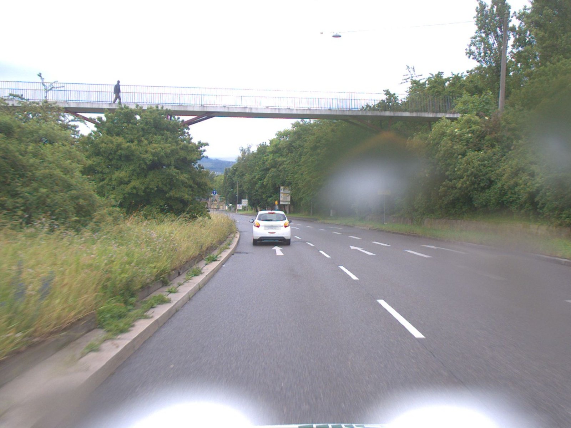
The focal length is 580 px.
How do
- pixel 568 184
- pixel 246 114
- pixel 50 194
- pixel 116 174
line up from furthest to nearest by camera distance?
1. pixel 246 114
2. pixel 116 174
3. pixel 568 184
4. pixel 50 194

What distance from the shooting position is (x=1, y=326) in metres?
4.76

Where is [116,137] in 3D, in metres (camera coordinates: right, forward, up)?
(-6.13, 21.31, 2.67)

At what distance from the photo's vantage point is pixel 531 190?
22.7 meters

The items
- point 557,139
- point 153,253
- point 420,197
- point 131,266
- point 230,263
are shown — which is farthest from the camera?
point 420,197

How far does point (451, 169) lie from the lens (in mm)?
29152

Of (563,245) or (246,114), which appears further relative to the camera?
(246,114)

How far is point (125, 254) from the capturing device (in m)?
8.91

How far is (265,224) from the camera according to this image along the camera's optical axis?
24.4 meters

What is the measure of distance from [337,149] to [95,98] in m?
36.0

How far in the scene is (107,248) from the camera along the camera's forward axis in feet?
30.6

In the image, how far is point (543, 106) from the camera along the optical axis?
96.9ft

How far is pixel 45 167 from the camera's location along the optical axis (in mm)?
11890

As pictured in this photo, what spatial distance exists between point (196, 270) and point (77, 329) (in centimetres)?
626

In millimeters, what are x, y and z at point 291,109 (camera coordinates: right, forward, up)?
(396, 40582, 7005)

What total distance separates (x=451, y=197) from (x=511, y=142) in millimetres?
4002

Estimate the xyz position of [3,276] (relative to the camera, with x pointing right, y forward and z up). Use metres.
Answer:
(-2.92, 6.12, -0.61)

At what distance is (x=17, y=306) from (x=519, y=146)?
88.7ft

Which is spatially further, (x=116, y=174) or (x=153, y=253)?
(x=116, y=174)

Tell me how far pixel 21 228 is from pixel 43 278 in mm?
5272

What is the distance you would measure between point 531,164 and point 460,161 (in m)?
4.39

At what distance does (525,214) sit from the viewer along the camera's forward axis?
78.2 ft
